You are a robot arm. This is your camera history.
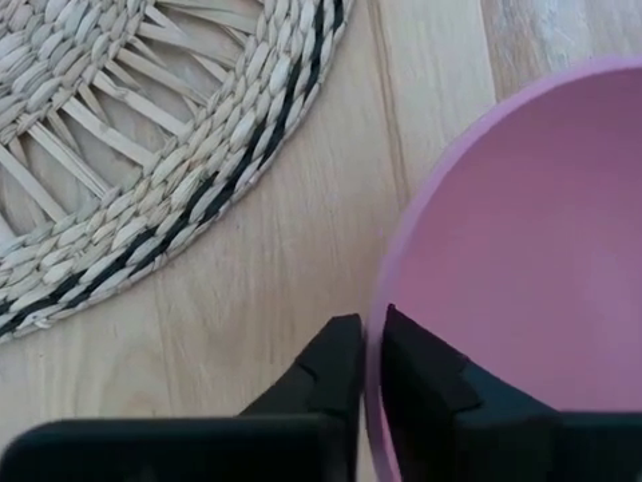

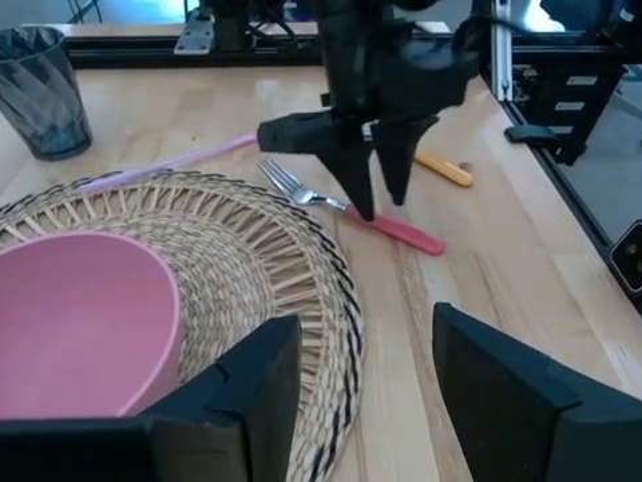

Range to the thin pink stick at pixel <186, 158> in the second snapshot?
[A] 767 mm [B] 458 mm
[B]
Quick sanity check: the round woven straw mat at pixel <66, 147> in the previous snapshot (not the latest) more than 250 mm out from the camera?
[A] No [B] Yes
[A]
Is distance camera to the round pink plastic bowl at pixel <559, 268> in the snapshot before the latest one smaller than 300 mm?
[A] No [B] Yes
[B]
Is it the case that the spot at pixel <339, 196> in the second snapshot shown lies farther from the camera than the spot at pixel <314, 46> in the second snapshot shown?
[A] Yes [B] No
[B]
